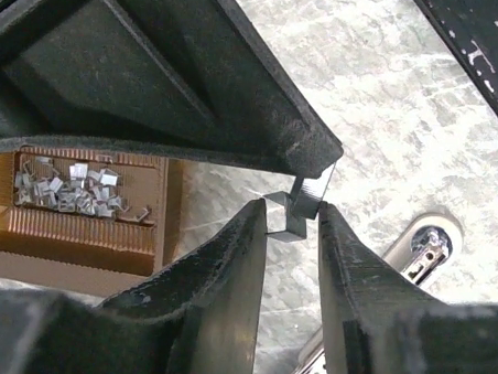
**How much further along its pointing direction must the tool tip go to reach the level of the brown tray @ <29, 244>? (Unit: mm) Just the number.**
99

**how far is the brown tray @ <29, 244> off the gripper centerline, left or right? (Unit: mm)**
left by 221

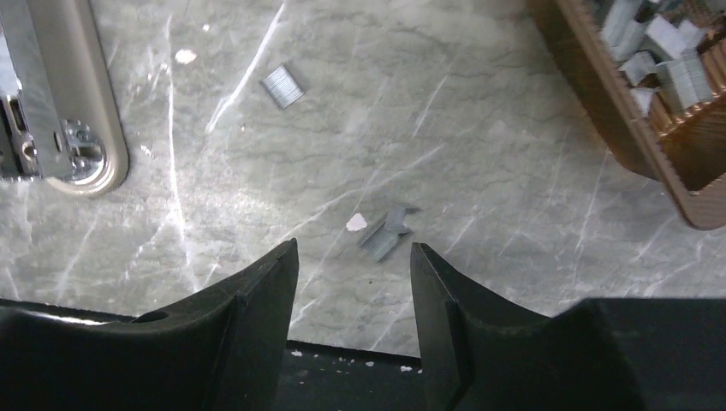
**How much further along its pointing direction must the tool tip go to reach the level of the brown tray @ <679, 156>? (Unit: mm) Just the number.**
37

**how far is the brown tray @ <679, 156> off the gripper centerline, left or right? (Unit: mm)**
right by 140

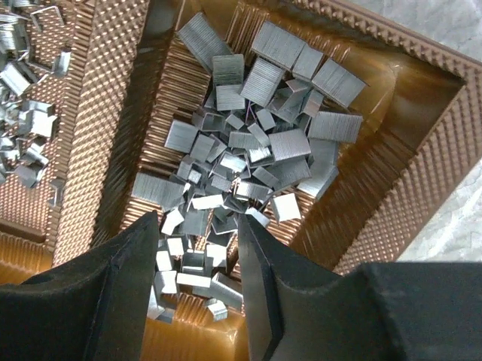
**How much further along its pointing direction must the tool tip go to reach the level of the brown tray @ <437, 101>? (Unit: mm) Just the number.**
7

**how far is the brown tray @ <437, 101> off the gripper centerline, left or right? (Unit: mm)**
right by 81

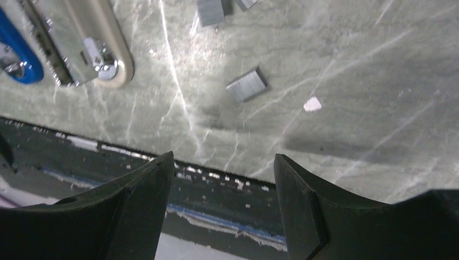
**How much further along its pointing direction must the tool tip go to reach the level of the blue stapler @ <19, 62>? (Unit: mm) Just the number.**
69

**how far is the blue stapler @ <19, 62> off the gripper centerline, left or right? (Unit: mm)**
left by 156

